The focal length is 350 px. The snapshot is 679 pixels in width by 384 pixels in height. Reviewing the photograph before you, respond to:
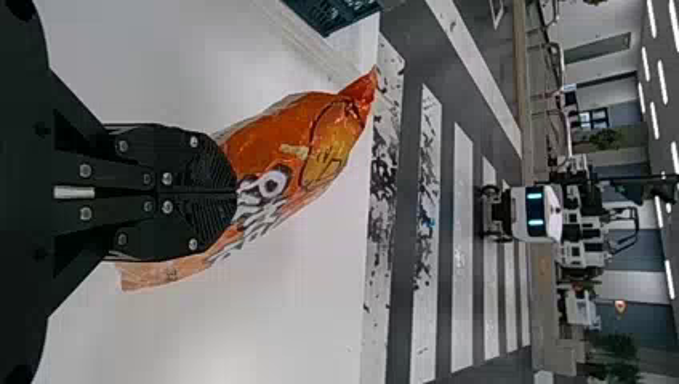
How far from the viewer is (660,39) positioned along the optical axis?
8.410m

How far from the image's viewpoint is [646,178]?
508.4 cm

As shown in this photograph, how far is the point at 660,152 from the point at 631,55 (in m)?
4.147

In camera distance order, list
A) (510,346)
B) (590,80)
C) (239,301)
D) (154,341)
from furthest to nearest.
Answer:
1. (590,80)
2. (510,346)
3. (239,301)
4. (154,341)

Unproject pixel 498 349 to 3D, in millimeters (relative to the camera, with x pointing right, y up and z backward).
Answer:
(1765, -1830, -3964)

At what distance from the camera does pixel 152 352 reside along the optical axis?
13.05 inches

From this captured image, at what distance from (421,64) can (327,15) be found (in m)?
2.538

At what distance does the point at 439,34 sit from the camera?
3.269m

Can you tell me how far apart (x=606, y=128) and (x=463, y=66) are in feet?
39.863

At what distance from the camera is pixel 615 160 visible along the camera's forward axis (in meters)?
12.452

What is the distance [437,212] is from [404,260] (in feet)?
2.364

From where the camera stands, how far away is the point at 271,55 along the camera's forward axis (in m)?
0.493

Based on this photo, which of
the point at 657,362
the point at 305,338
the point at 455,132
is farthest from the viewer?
the point at 657,362

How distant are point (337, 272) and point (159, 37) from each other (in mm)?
399

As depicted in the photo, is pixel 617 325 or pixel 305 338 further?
pixel 617 325

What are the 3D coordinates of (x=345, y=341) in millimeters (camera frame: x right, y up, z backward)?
(0, -245, -561)

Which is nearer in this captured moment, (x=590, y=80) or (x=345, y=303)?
(x=345, y=303)

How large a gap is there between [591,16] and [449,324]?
11960 millimetres

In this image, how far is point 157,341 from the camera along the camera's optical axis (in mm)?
336

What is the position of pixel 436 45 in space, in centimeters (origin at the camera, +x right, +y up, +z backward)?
(84.1, 133.6, -318.8)

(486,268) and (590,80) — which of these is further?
(590,80)

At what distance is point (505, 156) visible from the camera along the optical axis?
5105mm

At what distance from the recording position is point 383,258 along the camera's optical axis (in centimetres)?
212.4
